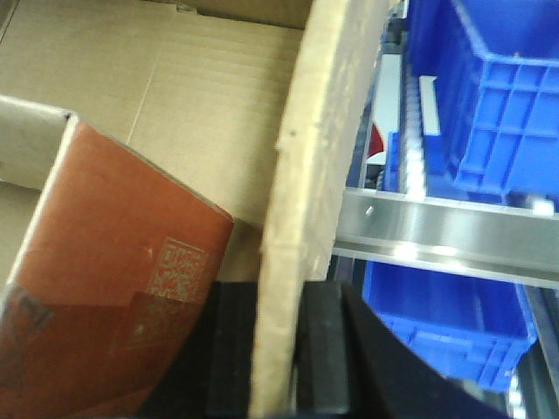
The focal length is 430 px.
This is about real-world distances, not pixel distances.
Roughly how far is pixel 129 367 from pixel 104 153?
0.271ft

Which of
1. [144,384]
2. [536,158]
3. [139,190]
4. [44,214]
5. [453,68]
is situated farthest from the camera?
[453,68]

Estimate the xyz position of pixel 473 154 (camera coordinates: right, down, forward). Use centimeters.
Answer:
(23.1, -5.0, 52.0)

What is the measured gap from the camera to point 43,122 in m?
0.113

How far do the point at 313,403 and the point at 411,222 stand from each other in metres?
0.450

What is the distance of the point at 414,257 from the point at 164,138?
0.348 m

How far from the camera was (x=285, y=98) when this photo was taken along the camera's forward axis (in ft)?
0.991

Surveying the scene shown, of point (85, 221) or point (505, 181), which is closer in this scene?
point (85, 221)

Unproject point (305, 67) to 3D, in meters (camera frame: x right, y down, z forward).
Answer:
(0.005, -0.027, 0.093)

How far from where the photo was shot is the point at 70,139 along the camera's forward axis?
0.100m

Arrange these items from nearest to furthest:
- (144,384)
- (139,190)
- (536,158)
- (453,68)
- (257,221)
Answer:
(139,190) < (144,384) < (257,221) < (536,158) < (453,68)

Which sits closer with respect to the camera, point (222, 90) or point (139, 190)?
point (139, 190)

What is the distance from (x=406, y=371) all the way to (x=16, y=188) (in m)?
0.279

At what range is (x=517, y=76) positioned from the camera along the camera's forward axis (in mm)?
450

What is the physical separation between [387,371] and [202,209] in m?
0.101

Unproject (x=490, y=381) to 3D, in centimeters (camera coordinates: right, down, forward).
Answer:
(42.7, 37.5, 89.1)

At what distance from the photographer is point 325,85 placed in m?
0.090

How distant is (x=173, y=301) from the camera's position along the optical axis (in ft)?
0.541

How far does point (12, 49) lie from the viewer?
0.339 m

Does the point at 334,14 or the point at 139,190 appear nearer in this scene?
the point at 334,14

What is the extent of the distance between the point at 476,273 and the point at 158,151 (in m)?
0.402

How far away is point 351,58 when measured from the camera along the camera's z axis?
0.126m

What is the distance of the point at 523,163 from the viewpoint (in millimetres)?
509
